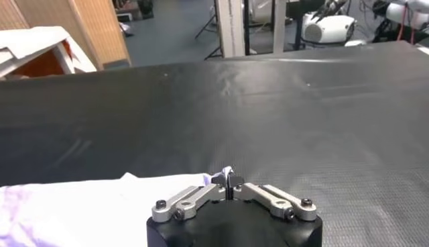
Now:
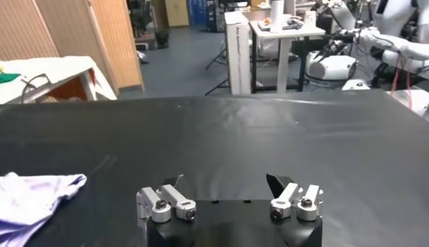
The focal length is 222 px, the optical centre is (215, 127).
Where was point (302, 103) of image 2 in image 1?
[310, 62]
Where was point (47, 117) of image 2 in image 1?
[11, 97]
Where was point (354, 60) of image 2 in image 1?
[353, 19]
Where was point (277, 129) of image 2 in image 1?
[285, 94]
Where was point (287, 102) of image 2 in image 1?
[293, 62]
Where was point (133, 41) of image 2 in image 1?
[113, 11]
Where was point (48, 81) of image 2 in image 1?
[13, 56]
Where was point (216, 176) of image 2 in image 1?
[216, 155]
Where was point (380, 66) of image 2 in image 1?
[382, 24]
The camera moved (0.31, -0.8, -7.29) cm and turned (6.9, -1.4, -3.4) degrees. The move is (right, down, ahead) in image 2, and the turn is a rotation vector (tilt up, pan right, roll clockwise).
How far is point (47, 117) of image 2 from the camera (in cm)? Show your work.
Same point in image 1: (11, 97)
Lens distortion: small
With the camera's turn undone = (11, 97) rotated by (-6.9, 1.4, 3.4) degrees = (24, 113)
Parallax in x = 24 − 47 = -23 px
Pixels from centre = 24 − 215 = -191 px
Depth = (focal length × move right − pixels from centre × move ahead) / parallax = (222 × 0.31 − (-191) × (-7.29)) / (-23) = (68.82 − 1392.39) / (-23) = -1323.57 / (-23) = 57.5 cm
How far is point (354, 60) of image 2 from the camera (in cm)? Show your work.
Same point in image 1: (353, 19)
Lens distortion: small
With the camera's turn undone = (353, 19) rotated by (-6.9, 1.4, 3.4) degrees = (359, 57)
Parallax in x = 359 − 354 = 5 px, too small to triangulate
Depth ≈ 249.7 cm
